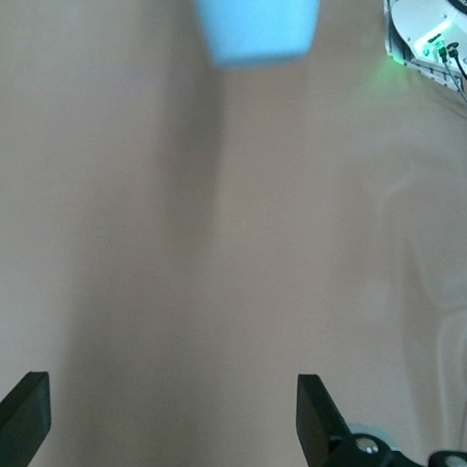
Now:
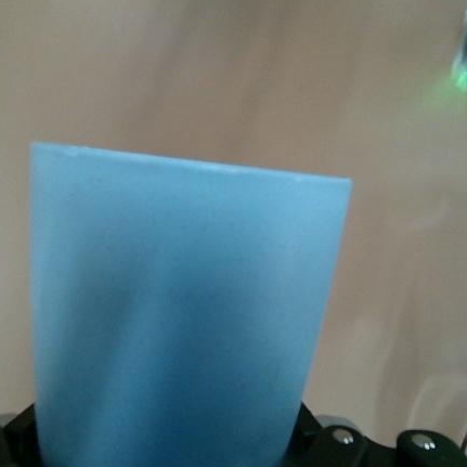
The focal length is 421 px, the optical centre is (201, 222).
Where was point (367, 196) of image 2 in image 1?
[344, 168]
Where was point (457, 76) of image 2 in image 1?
[391, 56]
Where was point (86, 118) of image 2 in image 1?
[88, 146]
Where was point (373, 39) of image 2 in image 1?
[312, 39]
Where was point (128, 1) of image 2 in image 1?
[102, 46]
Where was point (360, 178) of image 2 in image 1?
[333, 154]
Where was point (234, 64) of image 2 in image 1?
[201, 80]
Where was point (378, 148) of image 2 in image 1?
[342, 127]
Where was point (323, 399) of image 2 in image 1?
[354, 353]
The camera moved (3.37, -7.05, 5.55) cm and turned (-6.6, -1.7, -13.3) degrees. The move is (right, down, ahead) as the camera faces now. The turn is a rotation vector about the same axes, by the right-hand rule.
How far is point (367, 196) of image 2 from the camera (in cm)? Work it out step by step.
Match in image 1: (344, 168)
Lens distortion: small
Without the rotation = (344, 168) rotated by (6.6, 1.7, 13.3) degrees = (375, 155)
Disparity in y = 155 - 196 = -41 px
Pixels from centre = 155 - 222 = -67 px
Depth = (focal length * move down - pixels from centre * move ahead) / disparity = (421 * (-7.05) - (-67) * 5.55) / (-41) = (-2968.05 - (-371.85)) / (-41) = -2596.2 / (-41) = 63.3 cm
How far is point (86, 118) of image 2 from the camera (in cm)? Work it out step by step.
Match in image 1: (88, 146)
Lens distortion: small
Without the rotation = (88, 146) rotated by (6.6, 1.7, 13.3) degrees = (125, 72)
Disparity in y = 72 - 118 = -46 px
Pixels from centre = 72 - 222 = -150 px
Depth = (focal length * move down - pixels from centre * move ahead) / disparity = (421 * (-7.05) - (-150) * 5.55) / (-46) = (-2968.05 - (-832.5)) / (-46) = -2135.55 / (-46) = 46.4 cm
